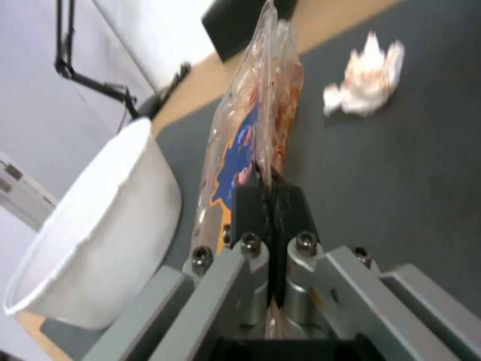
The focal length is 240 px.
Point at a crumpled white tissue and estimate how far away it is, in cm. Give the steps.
Location: (365, 82)
Edge pixels: (346, 66), (389, 98)
Apparent size = sqrt((389 - 346)^2 + (98 - 66)^2) = 54 px
Actual size ≈ 5.5 cm
Depth = focal length * actual size / apparent size = 240 * 5.5 / 54 = 24.4 cm
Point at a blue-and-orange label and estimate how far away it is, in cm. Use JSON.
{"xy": [250, 135], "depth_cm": 16.2}
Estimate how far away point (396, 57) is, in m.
0.21
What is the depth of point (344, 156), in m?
0.23
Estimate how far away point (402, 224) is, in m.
0.17
